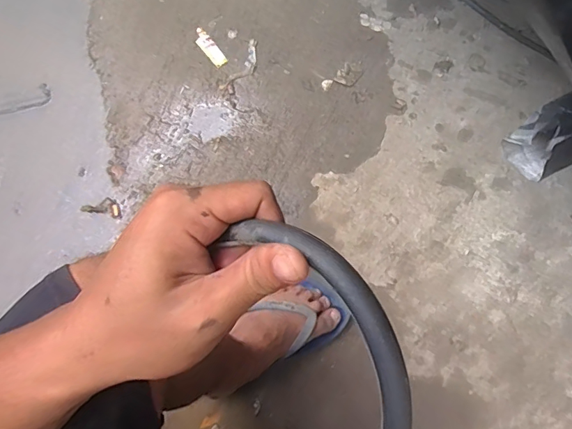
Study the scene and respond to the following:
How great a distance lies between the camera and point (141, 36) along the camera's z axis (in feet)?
3.300

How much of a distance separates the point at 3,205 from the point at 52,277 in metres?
0.740

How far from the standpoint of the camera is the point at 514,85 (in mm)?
878

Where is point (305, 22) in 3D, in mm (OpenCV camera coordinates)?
(45, -434, 971)

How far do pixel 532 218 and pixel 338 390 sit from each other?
464mm

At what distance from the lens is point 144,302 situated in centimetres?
22.6

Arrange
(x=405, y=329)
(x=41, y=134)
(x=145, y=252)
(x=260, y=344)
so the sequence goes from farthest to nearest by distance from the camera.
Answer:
(x=41, y=134) > (x=405, y=329) > (x=260, y=344) > (x=145, y=252)

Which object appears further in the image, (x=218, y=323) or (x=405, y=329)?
(x=405, y=329)

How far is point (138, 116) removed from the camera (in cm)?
95.6

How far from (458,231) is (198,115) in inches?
22.26

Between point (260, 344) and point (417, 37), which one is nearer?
point (260, 344)

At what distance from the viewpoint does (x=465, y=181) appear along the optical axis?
2.744ft

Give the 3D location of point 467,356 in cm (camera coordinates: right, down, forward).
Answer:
(30.6, 23.4, 76.4)

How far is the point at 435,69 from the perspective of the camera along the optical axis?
91.8cm

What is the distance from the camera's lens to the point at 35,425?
25.5cm

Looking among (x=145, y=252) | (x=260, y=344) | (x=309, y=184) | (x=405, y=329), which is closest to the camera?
(x=145, y=252)

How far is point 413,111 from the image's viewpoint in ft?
2.937

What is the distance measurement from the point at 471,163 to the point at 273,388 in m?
0.543

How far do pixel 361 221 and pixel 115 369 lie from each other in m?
0.650

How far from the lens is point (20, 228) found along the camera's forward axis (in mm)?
938

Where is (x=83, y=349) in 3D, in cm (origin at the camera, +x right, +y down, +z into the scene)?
(-9.6, 6.3, 23.7)

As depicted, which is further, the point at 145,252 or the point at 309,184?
the point at 309,184

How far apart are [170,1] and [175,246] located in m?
0.956
